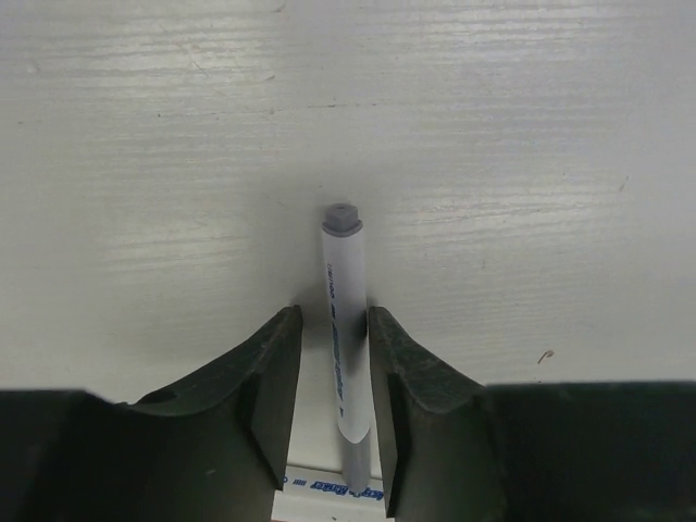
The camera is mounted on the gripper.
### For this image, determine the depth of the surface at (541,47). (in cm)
11 cm

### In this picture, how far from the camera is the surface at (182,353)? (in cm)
15 cm

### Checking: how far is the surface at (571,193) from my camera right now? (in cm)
13 cm

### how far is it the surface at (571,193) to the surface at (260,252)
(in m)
0.10 m

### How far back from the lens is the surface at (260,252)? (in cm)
14 cm

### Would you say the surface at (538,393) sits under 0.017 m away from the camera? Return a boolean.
false

